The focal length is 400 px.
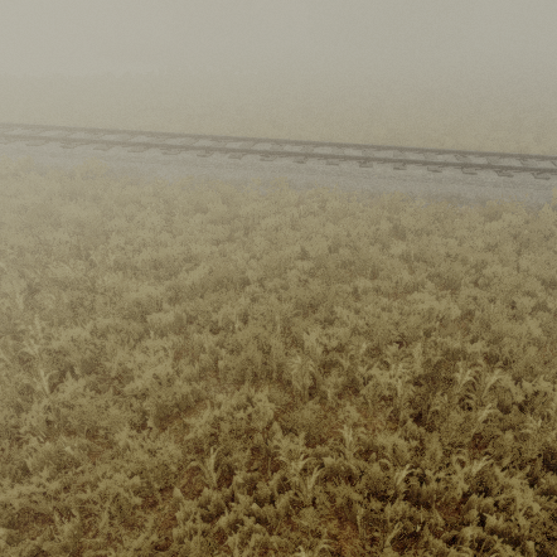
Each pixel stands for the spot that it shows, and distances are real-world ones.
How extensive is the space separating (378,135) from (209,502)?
15.1m

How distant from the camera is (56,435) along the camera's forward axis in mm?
5490

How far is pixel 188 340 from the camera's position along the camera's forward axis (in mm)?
7080

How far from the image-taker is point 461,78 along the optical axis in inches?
1354

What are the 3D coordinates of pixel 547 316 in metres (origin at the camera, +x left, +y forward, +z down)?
(-4.82, 6.72, 0.69)

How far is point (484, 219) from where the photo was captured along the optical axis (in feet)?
35.9

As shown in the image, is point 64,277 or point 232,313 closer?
point 232,313

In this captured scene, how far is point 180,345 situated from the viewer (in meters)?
6.83

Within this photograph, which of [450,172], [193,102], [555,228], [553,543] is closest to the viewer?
[553,543]

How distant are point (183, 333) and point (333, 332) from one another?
265cm

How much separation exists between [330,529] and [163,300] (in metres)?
4.81

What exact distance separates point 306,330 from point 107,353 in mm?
3006

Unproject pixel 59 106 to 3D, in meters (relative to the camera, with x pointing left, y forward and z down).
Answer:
(11.56, 24.31, -9.02)

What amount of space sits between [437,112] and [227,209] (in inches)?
673

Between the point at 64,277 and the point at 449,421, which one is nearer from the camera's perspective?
the point at 449,421

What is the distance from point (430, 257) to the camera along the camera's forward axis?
334 inches

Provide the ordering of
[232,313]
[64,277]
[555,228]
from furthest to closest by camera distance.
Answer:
1. [555,228]
2. [64,277]
3. [232,313]

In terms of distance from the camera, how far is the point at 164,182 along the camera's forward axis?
42.3 feet

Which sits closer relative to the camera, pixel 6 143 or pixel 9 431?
pixel 9 431
